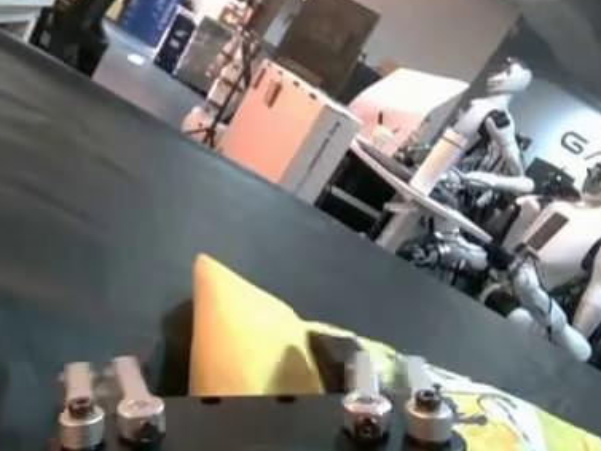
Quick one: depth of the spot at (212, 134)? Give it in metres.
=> Approximately 3.743 m.
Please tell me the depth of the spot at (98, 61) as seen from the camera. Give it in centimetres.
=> It's 185.0 cm away.
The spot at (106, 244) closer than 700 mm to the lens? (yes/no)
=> Yes.
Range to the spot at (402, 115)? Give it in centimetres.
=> 262.9 cm from the camera.
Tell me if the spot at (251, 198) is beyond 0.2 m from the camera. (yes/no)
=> Yes.
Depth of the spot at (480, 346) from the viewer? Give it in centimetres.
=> Looks like 56.3 cm.
